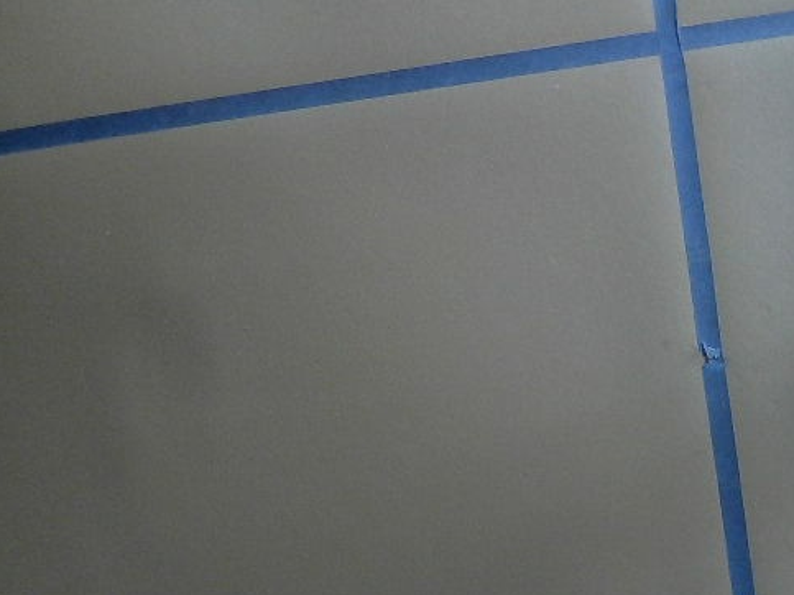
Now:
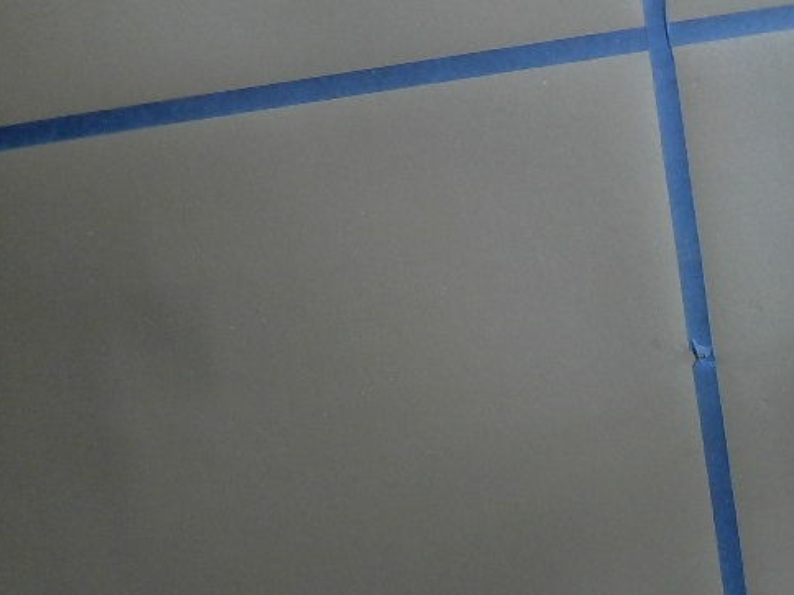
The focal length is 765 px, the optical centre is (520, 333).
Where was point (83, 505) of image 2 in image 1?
[97, 503]
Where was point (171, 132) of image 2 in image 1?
[187, 134]
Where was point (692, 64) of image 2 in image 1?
[703, 69]
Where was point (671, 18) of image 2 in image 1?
[682, 23]
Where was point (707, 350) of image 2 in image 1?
[717, 352]
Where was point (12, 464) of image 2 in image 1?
[27, 462]
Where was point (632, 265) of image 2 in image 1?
[642, 267]
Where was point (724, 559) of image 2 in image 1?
[732, 559]
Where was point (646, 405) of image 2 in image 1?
[656, 406]
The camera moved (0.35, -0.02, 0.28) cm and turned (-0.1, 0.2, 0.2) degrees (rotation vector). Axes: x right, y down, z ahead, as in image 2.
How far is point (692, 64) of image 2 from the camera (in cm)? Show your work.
Match in image 1: (703, 69)
Lens distortion: small
Without the rotation = (703, 69) rotated by (0.1, -0.2, -0.2) degrees = (699, 67)
Parallax in x = 699 − 692 = 7 px, too small to triangulate
Estimated depth ≈ 32.1 cm
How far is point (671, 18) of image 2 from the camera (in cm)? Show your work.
Match in image 1: (682, 23)
Lens distortion: small
Without the rotation = (682, 23) rotated by (0.1, -0.2, -0.2) degrees = (678, 21)
Parallax in x = 678 − 671 = 7 px, too small to triangulate
Estimated depth ≈ 31.9 cm
